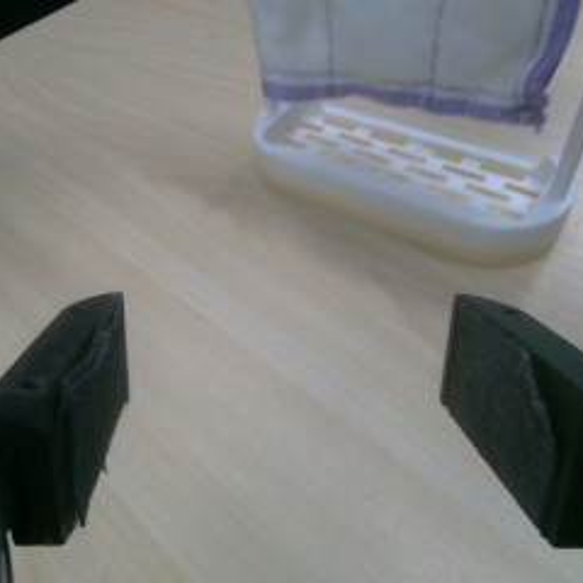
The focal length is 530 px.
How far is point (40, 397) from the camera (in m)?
0.065
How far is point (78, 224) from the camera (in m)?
0.311
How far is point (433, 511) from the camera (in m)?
0.182
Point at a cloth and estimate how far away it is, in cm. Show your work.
Position in the image: (457, 57)
Opposite edges: (261, 63), (557, 63)
Span in pixels = 557 − 261 = 296 px
Physical span ≈ 11.4 cm
Distance from the camera = focal length × physical span ÷ span in pixels = 530 × 11.4 ÷ 296 = 20.4 cm
